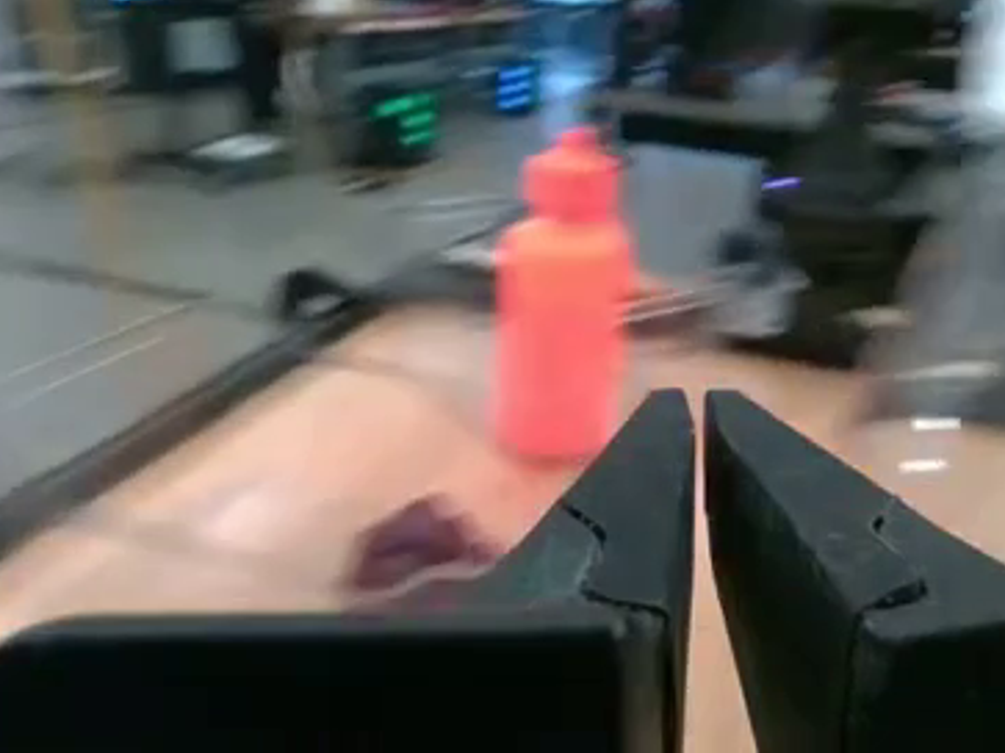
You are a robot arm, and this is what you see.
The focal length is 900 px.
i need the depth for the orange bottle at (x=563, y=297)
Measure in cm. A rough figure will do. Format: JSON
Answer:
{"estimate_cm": 52}
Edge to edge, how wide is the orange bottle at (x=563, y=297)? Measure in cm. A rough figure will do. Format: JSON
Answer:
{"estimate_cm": 9}
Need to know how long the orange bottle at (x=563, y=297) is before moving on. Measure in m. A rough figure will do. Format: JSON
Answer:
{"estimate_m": 0.20}
